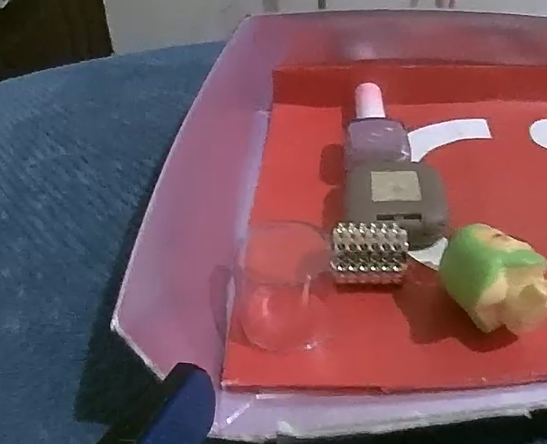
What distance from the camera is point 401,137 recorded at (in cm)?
24.7

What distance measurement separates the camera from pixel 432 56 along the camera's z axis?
0.917 feet

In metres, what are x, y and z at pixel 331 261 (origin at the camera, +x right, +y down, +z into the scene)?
(0.024, 0.016, 0.203)

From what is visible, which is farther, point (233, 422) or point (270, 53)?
point (270, 53)

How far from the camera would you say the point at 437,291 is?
0.632 feet

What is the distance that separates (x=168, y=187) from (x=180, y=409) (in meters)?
0.085

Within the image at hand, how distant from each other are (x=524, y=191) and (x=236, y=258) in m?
0.154

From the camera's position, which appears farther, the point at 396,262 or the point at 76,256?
the point at 76,256

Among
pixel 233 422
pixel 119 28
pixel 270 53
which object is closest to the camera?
pixel 233 422

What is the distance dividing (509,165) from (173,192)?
18.8 cm

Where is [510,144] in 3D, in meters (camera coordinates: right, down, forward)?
(0.140, -0.048, 0.263)

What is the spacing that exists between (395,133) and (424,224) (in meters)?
0.067

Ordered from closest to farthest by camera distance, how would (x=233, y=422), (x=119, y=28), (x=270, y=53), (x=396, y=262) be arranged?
1. (x=233, y=422)
2. (x=396, y=262)
3. (x=270, y=53)
4. (x=119, y=28)

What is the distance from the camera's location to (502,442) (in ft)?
0.467

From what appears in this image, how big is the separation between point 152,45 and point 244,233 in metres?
1.458

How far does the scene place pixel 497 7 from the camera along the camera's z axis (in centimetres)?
128.0

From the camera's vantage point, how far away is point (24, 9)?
962 millimetres

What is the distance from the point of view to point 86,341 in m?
0.203

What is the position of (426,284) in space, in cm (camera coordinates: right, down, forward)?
(6.4, 2.7, 19.7)

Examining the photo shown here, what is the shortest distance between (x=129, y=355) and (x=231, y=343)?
0.155ft

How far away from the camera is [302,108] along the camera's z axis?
11.95 inches

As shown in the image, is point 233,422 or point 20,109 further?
point 20,109

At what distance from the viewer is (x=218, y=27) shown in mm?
1449
